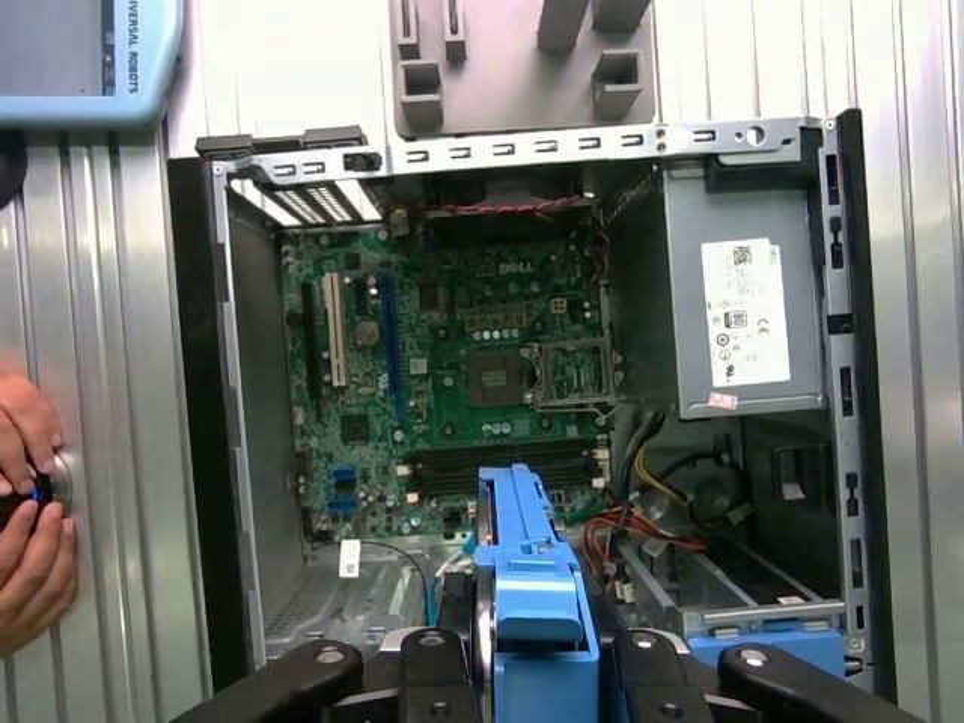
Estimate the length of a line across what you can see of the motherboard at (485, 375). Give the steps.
Physical span ≈ 24.7 cm
Opposite edges: (290, 389), (616, 366)
Span in the image = √((616 − 290)² + (389 − 366)²) = 327 px
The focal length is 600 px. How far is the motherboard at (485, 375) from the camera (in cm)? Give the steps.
Distance = focal length × physical span ÷ span in the image = 600 × 24.7 ÷ 327 = 45.3 cm
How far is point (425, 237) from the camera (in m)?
0.451
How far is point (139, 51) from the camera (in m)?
0.440
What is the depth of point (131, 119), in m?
0.444
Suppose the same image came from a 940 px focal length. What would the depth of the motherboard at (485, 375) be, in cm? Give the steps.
Distance = focal length × physical span ÷ span in the image = 940 × 24.7 ÷ 327 = 71.0 cm
